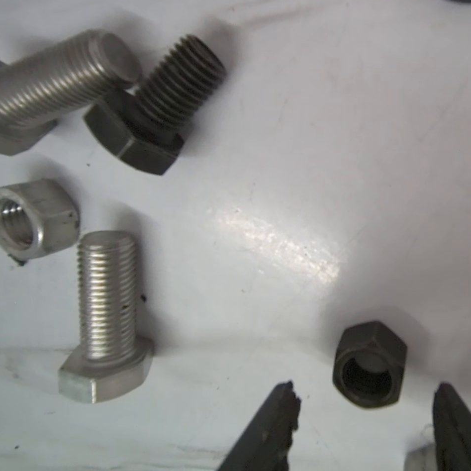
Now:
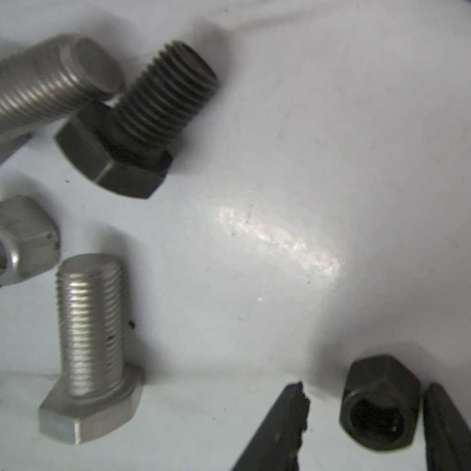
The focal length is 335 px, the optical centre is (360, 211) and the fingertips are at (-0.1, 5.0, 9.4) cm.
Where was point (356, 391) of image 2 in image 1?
[347, 350]
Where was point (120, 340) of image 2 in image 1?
[133, 311]
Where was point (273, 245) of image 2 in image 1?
[273, 220]
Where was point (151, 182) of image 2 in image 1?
[165, 159]
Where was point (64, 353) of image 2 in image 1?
[83, 320]
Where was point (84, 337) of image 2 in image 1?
[101, 304]
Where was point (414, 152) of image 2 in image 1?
[398, 133]
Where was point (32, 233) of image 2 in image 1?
[55, 211]
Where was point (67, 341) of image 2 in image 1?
[86, 308]
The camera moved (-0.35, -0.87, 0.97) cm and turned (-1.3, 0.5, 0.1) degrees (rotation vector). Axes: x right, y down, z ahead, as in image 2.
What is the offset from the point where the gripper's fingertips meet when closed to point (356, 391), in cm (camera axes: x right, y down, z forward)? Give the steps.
Same point in image 1: (347, 350)
Lens distortion: small
With the camera's turn undone = (347, 350) rotated by (1.3, -0.5, -0.1) degrees = (344, 341)
Shift in y = 341 - 391 = -50 px
Pixels from centre = 341 - 211 = 130 px
Depth = (focal length * move down - pixels from centre * move ahead) / shift = (335 * (-0.87) - 130 * 0.97) / (-50) = (-291.45 - 126.1) / (-50) = -417.55 / (-50) = 8.4 cm
Right of the camera: about -0.1 cm
Down from the camera: about 4.2 cm
From the fingertips = (right, down, depth) - fingertips = (-0.1, 4.2, 8.4) - (-0.1, 5.0, 9.4) = (0.0, -0.8, -1.0) cm
If I closed now, would that point be between the fingertips? maybe
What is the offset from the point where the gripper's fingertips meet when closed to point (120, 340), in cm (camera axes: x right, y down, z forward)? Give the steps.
Same point in image 1: (133, 311)
Lens distortion: small
With the camera's turn undone = (133, 311) rotated by (1.3, -0.5, -0.1) degrees = (130, 304)
Shift in y = 304 - 340 = -36 px
Pixels from centre = 304 - 211 = 93 px
Depth = (focal length * move down - pixels from centre * move ahead) / shift = (335 * (-0.87) - 93 * 0.97) / (-36) = (-291.45 - 90.21) / (-36) = -381.66 / (-36) = 10.6 cm
Right of the camera: about -7.6 cm
Down from the camera: about 3.9 cm
From the fingertips = (right, down, depth) - fingertips = (-7.6, 3.9, 10.6) - (-0.1, 5.0, 9.4) = (-7.5, -1.1, 1.2) cm
If I closed now, would that point be between the fingertips? no
